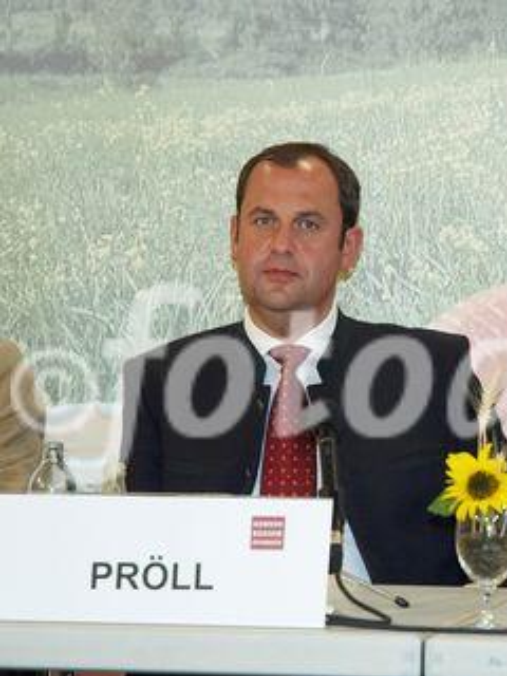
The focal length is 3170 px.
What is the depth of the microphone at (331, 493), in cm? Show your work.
Opposite edges: (320, 428), (340, 574)
Actual size across the line of sight: about 22.7 cm
Size in the image = sqrt((340 - 320)^2 + (574 - 428)^2) = 147 px
Distance from the camera = focal length * actual size / size in the image = 3170 * 22.7 / 147 = 489.5 cm
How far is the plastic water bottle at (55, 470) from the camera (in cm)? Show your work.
Opposite edges: (52, 441), (52, 493)
Actual size across the line of sight: about 9.8 cm
Size in the image = 493 - 441 = 52 px
Distance from the camera = focal length * actual size / size in the image = 3170 * 9.8 / 52 = 597.4 cm
